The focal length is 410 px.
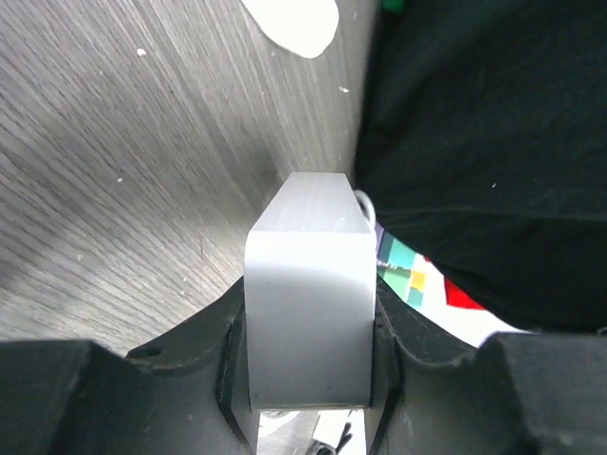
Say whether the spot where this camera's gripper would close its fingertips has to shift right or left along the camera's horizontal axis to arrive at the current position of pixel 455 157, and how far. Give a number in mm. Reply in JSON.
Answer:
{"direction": "right", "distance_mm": 122}

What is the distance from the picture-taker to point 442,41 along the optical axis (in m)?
0.32

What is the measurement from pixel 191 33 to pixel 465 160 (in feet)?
0.79

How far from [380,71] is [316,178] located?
0.22 m

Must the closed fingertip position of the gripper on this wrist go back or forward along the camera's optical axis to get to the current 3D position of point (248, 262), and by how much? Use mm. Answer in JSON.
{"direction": "back", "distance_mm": 52}

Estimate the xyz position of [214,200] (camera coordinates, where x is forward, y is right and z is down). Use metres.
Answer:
(0.207, -0.044, -0.013)

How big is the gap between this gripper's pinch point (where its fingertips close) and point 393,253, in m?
0.35

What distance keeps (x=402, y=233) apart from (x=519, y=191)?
13.1cm

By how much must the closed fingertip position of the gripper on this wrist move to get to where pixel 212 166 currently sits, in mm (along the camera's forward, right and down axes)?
(50, -46, -48)

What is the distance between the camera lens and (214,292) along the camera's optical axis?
0.752ft

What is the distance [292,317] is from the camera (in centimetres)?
9.8

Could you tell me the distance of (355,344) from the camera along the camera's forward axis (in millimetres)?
98

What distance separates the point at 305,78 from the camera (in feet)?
0.87

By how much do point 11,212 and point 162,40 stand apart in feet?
0.26

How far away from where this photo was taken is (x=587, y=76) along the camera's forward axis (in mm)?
265

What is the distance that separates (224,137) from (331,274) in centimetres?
12.6

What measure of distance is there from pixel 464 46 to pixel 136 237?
10.90 inches

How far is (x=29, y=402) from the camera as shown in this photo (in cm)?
3.3

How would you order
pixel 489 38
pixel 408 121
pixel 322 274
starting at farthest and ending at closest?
1. pixel 408 121
2. pixel 489 38
3. pixel 322 274

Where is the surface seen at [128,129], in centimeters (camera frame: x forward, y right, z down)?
(14.8, -6.2, -3.5)

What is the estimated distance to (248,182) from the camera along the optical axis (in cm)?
23.4

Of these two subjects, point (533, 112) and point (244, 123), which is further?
point (533, 112)

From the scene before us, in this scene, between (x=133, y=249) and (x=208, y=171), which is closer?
(x=133, y=249)

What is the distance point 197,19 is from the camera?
0.17 metres

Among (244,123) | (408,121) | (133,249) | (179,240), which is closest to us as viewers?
(133,249)

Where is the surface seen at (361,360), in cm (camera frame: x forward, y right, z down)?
(9.9, 1.4, 3.2)

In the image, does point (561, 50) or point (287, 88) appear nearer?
point (287, 88)
